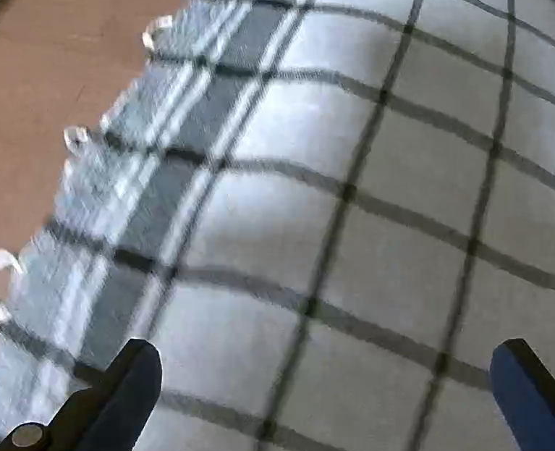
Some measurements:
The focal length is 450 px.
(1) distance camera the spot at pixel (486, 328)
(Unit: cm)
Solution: 17.3 centimeters from the camera.
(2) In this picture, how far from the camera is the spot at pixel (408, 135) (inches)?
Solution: About 8.0 inches.
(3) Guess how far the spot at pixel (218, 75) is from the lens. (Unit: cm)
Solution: That's 21.7 centimeters.
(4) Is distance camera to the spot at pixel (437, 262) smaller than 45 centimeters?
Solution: Yes
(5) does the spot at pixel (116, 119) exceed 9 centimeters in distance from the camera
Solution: Yes
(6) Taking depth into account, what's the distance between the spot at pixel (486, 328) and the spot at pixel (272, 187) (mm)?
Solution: About 113 millimeters apart.
